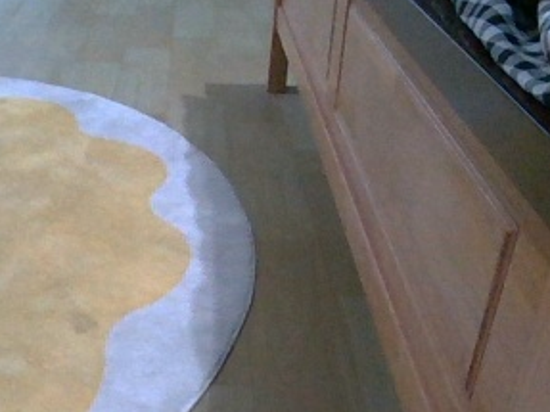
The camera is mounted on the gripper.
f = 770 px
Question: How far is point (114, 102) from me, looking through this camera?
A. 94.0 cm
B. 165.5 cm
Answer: B. 165.5 cm

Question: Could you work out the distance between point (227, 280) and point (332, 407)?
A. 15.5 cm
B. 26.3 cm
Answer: B. 26.3 cm

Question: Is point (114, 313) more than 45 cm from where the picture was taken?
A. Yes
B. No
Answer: A. Yes

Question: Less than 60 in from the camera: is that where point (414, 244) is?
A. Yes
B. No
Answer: A. Yes

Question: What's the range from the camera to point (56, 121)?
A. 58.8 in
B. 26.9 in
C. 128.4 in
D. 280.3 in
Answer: A. 58.8 in

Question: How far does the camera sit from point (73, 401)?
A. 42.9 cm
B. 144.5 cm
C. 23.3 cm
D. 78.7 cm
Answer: D. 78.7 cm

